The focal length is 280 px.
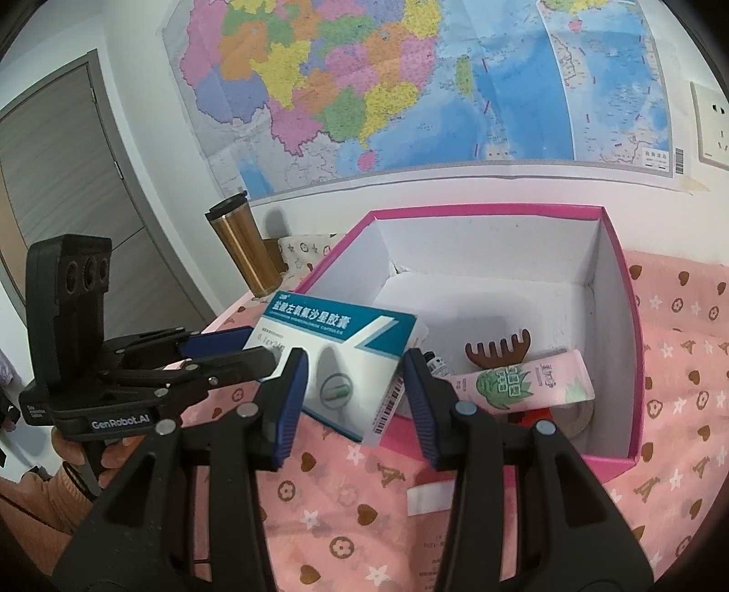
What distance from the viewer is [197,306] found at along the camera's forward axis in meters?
1.30

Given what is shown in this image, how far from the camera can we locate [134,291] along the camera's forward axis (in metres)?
1.02

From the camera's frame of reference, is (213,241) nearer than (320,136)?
No

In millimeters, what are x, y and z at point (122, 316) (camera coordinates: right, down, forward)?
(-1090, 133, 978)

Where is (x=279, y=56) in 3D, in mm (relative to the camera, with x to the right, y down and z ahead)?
(-115, -351, 308)

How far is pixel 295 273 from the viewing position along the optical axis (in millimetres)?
551

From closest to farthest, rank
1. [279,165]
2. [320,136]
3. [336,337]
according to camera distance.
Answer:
1. [336,337]
2. [320,136]
3. [279,165]

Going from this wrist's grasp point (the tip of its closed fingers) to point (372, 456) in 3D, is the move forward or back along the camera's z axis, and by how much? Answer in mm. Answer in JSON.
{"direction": "forward", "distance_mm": 86}

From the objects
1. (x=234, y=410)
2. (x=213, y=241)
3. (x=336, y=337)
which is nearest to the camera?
(x=234, y=410)

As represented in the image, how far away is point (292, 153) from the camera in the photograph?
0.43 m

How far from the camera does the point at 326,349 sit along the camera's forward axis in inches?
5.40

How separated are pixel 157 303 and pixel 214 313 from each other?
13.27 inches

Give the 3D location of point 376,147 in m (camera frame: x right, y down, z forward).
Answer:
(0.028, -0.186, 0.340)

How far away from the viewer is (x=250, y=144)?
47.6cm

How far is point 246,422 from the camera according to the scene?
0.07 m

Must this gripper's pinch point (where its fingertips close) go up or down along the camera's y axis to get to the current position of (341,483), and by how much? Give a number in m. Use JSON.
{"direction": "down", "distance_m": 0.134}

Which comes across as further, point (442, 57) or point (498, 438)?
point (442, 57)

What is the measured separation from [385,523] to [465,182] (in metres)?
0.36

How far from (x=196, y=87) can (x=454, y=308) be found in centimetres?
69.6

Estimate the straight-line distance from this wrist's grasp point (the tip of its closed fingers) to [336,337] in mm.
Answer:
18

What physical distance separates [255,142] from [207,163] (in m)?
0.25

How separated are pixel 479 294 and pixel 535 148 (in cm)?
18.4

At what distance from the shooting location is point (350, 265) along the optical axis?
0.34 metres

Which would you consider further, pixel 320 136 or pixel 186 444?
pixel 320 136

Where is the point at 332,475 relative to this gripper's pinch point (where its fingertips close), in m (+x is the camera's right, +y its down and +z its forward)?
(-0.021, 0.131, 0.080)

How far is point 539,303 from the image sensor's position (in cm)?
26.7

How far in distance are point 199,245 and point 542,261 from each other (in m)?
1.16
